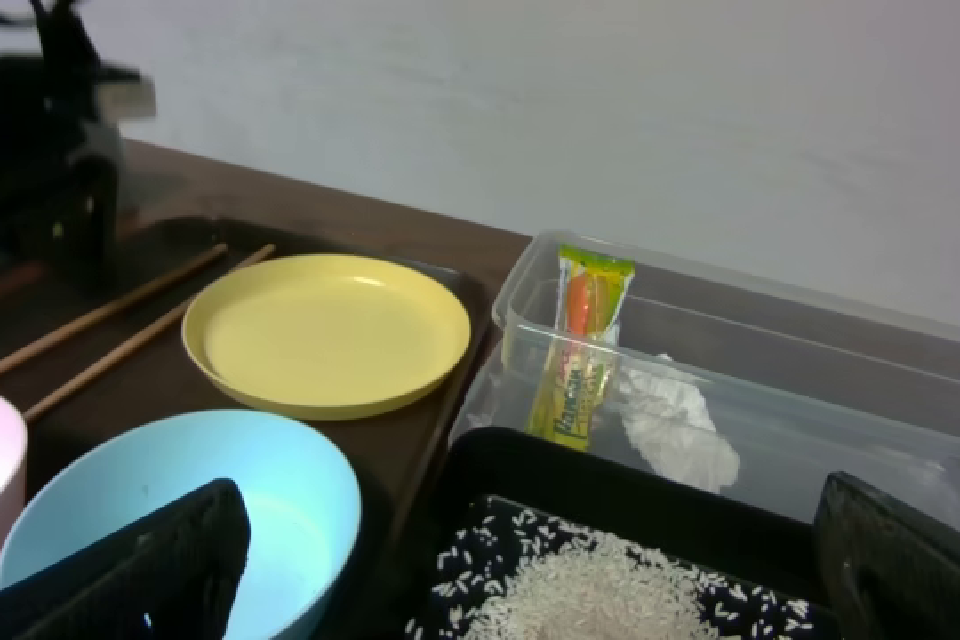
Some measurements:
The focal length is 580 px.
<question>How far is the round yellow plate @ [329, 335] from the end of the gripper fingers?
[A] 33.7 cm
[B] 15.6 cm</question>
<answer>A</answer>
<question>Which way should the end effector shift to line up with the snack wrapper @ [598, 274], left or right?
[A] left
[B] right</question>
<answer>B</answer>
